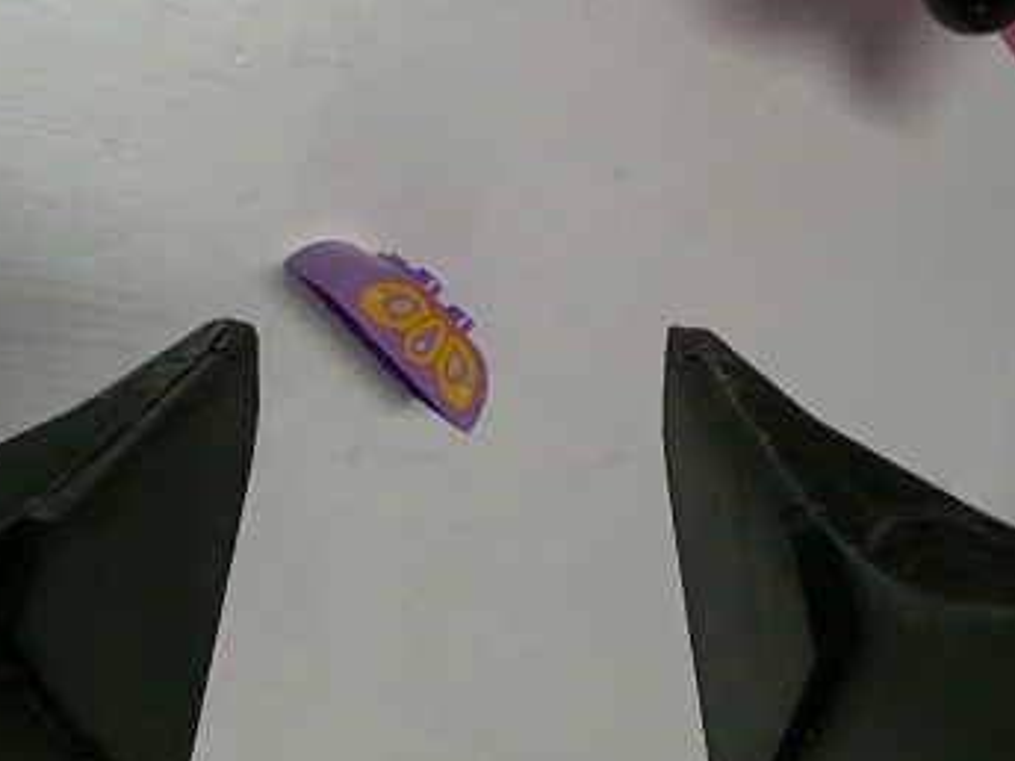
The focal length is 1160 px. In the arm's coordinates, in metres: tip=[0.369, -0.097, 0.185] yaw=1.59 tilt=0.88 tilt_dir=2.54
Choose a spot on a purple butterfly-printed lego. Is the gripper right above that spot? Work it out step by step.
Purple butterfly-printed lego: pixel (393, 337)
Where the gripper would land: (90, 175)
Offset right in the image ~ 0.067 m
Offset up in the image ~ -0.046 m
Image right, in the arm's axes = (cos(yaw), sin(yaw)) = (cos(1.59), sin(1.59)) = (-0.019, 1.000)
Image up, in the arm's axes = (-sin(yaw), cos(yaw)) = (-1.000, -0.019)
Move = offset right * image right + offset up * image up = 0.067 * (-0.019, 1.000) + (-0.046) * (-1.000, -0.019) = (0.045, 0.068) m
Target = tip + move = (0.369, -0.097) + (0.045, 0.068) = (0.414, -0.029) m
Length of the move = sqrt(0.045**2 + 0.068**2) = 0.082 m
Lined up (within 0.02 m)? 0.082 >= 0.02, so no
